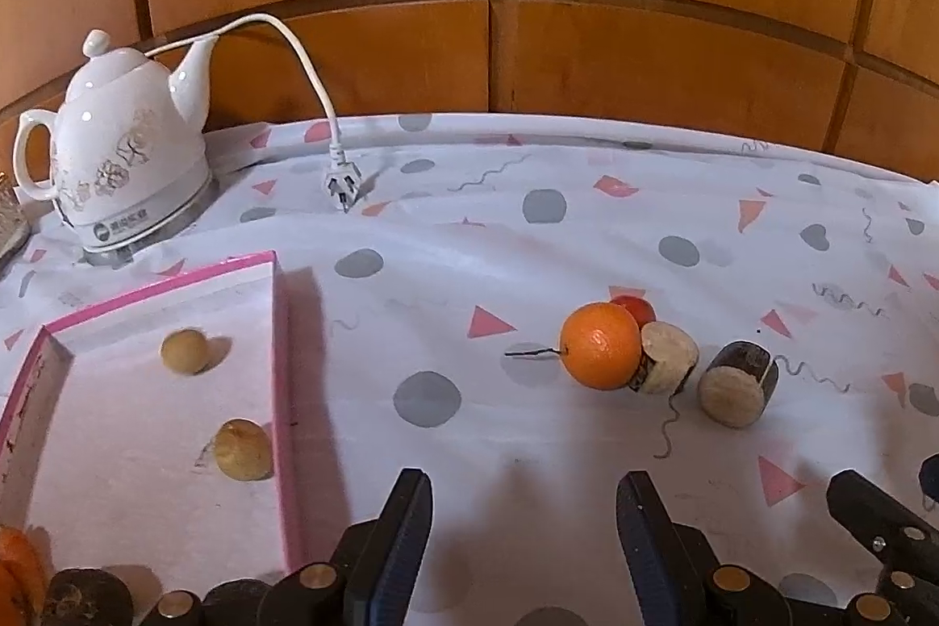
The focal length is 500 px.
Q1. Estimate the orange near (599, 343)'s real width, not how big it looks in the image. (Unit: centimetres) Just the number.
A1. 3.8

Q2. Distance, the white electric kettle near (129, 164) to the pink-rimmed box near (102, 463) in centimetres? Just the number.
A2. 24.3

